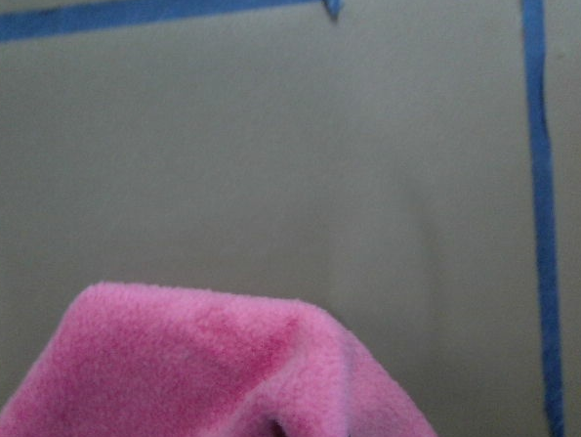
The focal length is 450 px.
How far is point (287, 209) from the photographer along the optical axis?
0.185 meters

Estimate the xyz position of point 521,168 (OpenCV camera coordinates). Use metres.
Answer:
(0.099, -0.021, 0.195)

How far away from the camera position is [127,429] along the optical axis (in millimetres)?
173

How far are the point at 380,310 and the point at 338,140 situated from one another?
0.245 feet

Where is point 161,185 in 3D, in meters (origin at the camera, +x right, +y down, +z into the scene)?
(-0.051, -0.013, 0.178)

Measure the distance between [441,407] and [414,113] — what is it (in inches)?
5.12

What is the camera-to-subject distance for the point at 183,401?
172 mm

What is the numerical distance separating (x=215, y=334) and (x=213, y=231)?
4.1cm

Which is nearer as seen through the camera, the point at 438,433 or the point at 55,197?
the point at 55,197

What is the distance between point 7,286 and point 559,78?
0.242 metres

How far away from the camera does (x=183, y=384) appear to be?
171mm

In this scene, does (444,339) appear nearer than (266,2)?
No

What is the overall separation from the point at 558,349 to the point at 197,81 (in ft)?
0.647

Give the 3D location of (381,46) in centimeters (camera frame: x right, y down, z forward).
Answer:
(3.6, -6.9, 18.1)

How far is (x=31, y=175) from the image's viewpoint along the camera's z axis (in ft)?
0.564

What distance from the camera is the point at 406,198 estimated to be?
0.190 meters

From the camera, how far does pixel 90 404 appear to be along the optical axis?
17.1cm

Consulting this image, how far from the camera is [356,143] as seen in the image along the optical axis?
185 mm

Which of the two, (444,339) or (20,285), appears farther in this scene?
(444,339)

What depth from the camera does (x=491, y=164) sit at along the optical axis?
0.193 metres

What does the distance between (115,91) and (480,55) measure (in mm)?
147
